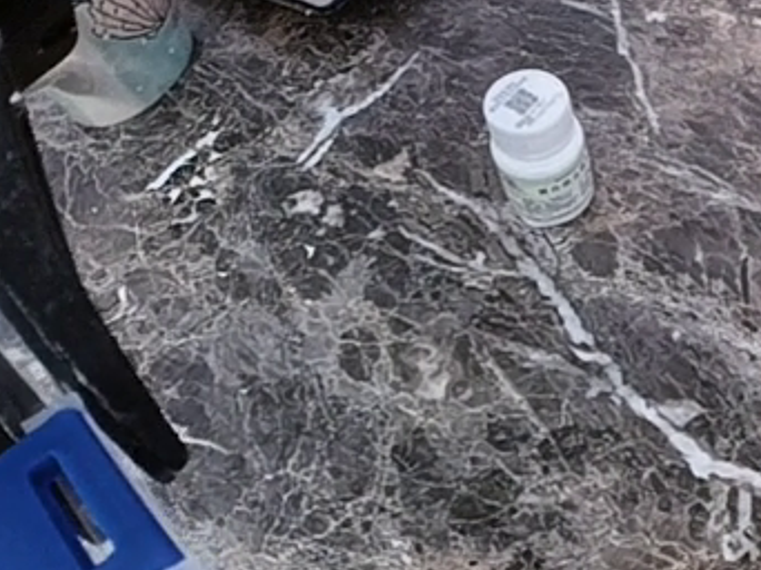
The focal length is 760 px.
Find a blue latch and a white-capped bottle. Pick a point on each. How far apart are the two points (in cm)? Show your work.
Blue latch: at (63, 539), depth ~ 7.0 cm
White-capped bottle: at (537, 136), depth ~ 21.0 cm
Offset in the image plane ~ 10.7 cm
Depth offset = 21.0 - 7.0 = 14.0 cm
Total distance = sqrt(offset in the image plane**2 + depth offset**2) = sqrt(10.7**2 + 14.0**2) = 17.6 cm
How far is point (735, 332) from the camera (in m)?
0.216
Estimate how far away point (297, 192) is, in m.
0.288
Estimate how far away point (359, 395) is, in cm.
24.4
